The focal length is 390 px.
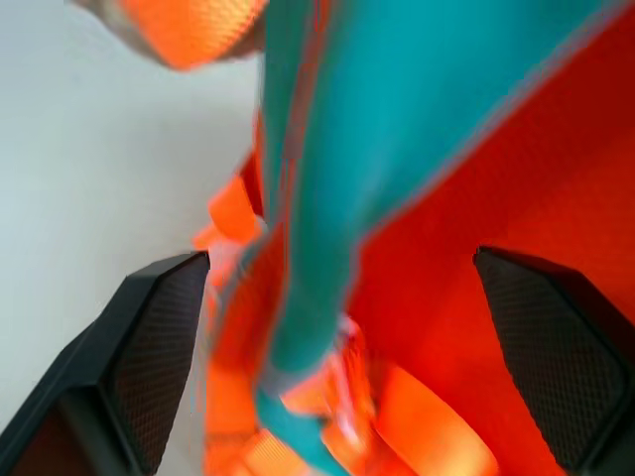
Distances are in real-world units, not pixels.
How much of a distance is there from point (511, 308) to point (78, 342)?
88mm

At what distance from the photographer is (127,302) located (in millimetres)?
70

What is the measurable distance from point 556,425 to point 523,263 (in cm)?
3.2

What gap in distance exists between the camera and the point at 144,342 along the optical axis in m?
0.067

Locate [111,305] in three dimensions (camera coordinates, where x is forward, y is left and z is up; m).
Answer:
(0.070, 0.036, -0.012)

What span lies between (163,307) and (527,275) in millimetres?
74

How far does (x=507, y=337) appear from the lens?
0.092 meters

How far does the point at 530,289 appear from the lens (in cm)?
8.1

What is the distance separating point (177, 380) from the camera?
8.1 centimetres

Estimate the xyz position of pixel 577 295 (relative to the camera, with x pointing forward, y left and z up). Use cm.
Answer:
(7.1, -4.9, -1.1)

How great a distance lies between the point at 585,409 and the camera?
66 mm

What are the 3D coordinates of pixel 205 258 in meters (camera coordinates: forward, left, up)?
(0.101, 0.027, -0.005)

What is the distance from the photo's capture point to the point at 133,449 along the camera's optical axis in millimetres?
65

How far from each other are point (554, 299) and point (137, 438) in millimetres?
79

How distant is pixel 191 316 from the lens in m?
0.090

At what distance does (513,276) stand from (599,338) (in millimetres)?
25

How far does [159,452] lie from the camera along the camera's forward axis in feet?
0.250

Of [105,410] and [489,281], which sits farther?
[489,281]
